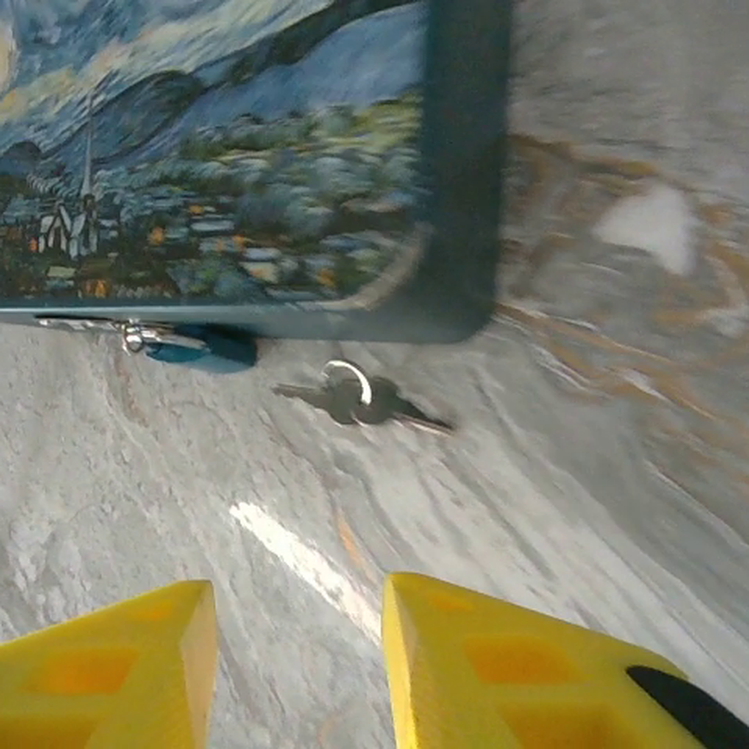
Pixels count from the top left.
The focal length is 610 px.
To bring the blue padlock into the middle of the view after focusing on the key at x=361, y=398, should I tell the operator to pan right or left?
left

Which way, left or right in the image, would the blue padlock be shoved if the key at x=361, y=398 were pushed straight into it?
left

